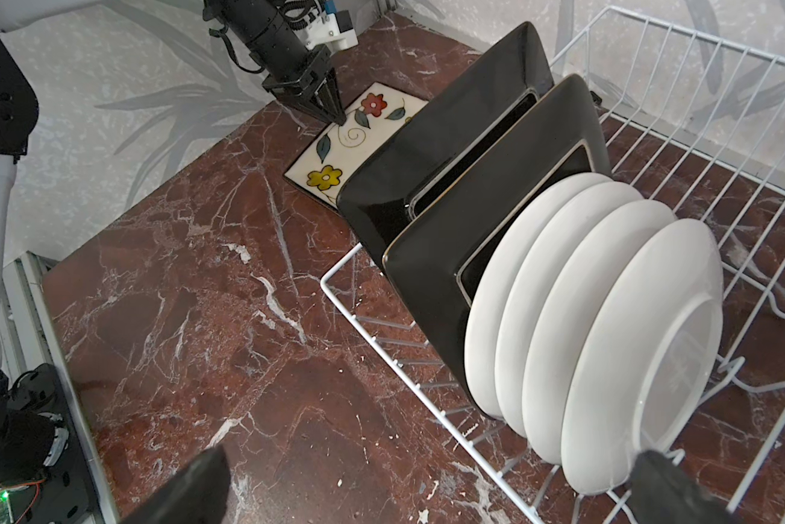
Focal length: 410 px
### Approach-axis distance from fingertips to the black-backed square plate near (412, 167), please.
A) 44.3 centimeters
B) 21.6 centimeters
B

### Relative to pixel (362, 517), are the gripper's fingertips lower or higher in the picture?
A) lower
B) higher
B

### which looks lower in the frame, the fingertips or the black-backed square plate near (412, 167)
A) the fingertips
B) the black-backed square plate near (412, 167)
A

